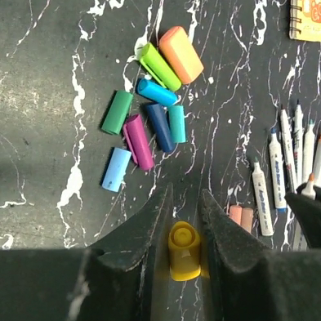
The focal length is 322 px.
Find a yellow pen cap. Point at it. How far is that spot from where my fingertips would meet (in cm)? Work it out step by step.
Where the fingertips would meet: at (184, 193), depth ≈ 14.9 cm
Yellow pen cap: at (184, 250), depth ≈ 11.4 cm
Forward = object depth − fingertip depth = 11.4 − 14.9 = -3.5 cm
Right of the fingertips ≈ 0.0 cm
Down from the fingertips ≈ 1.6 cm
Straight-line distance = √(forward² + right² + down²) = √((-3.5)² + 0.0² + 1.6²) = 3.8 cm
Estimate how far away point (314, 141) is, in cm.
46.6
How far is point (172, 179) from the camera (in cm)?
27.6
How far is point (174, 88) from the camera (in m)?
0.252
